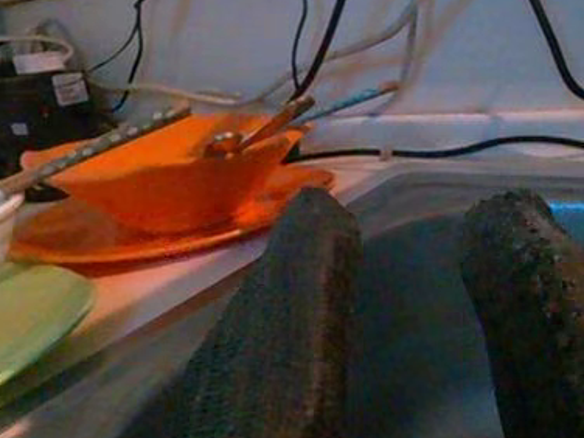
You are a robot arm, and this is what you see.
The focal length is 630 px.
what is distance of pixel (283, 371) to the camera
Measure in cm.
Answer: Looks like 6.4 cm.
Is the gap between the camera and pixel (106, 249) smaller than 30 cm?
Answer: no
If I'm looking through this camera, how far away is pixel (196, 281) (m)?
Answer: About 0.360 m from the camera.
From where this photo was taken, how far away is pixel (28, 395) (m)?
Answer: 0.265 m or so.
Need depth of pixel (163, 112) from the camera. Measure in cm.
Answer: I'd estimate 30.2 cm.
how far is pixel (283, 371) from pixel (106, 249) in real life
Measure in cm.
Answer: Roughly 36.8 cm in a straight line.
